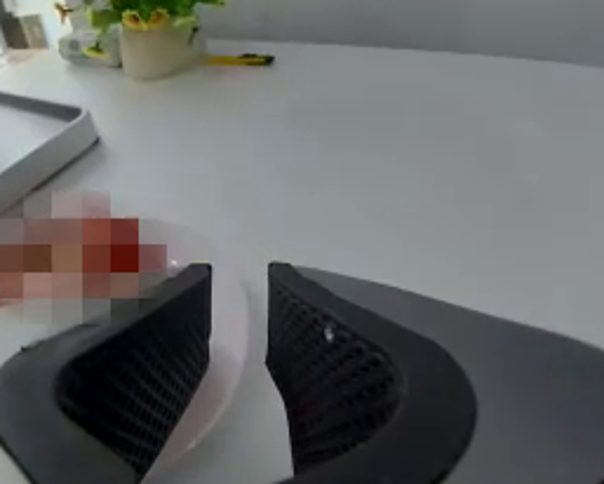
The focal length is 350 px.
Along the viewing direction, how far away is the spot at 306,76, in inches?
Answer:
The spot at 306,76 sits about 15.0 in away.
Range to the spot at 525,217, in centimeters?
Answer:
Depth: 22.4 cm.
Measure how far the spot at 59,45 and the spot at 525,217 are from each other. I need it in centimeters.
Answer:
I'd say 67.8 cm.
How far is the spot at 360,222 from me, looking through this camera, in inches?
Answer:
I'd estimate 9.2 in.
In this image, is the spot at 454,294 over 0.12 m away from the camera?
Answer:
yep
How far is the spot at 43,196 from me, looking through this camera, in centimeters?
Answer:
25.3 cm.
